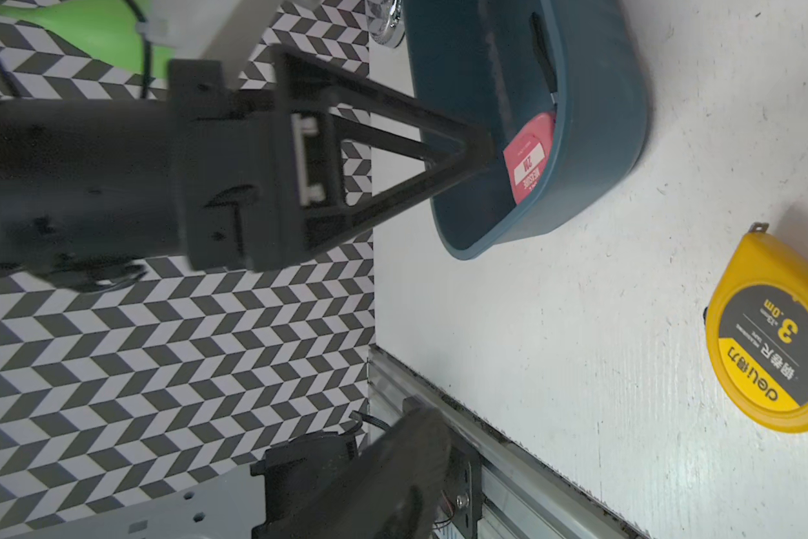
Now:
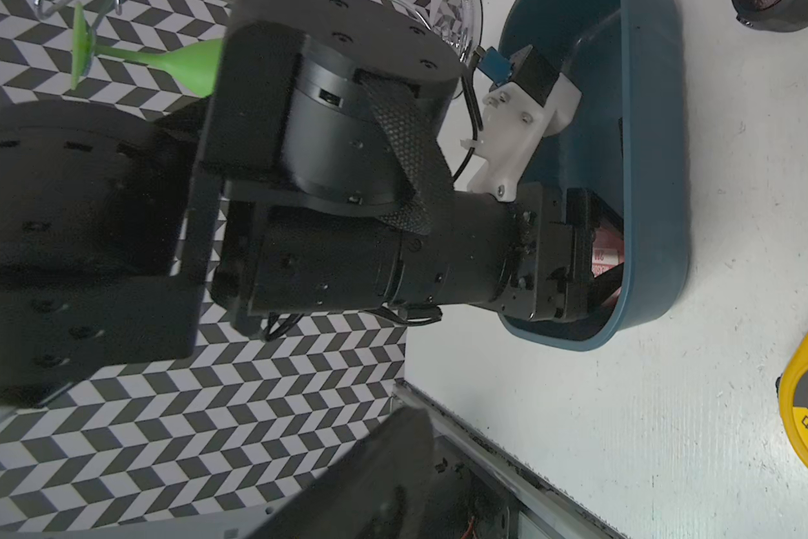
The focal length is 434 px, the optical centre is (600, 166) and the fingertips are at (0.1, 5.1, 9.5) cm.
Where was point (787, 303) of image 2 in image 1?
[721, 226]
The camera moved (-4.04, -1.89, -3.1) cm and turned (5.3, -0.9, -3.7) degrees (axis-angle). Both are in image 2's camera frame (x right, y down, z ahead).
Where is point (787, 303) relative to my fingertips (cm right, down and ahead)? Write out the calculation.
Match in image 1: (721, 226)
Lens distortion: small
Corrected for the turn = (721, 226) rotated by (-5.3, 0.9, 3.7) degrees = (725, 276)
Parallax in x = 725 - 787 = -62 px
Pixels from centre = 725 - 600 = 125 px
Depth = (focal length * move right - pixels from centre * move ahead) / parallax = (434 * (-4.04) - 125 * (-3.1)) / (-62) = (-1753.36 - (-387.5)) / (-62) = -1365.86 / (-62) = 22.0 cm
Right of the camera ~ 9.4 cm
Down from the camera ~ 6.4 cm
Offset = (right, down, depth) - fingertips = (9.4, 6.4, 22.0) - (0.1, 5.1, 9.5) = (9.3, 1.3, 12.5) cm
Between the fingers? no
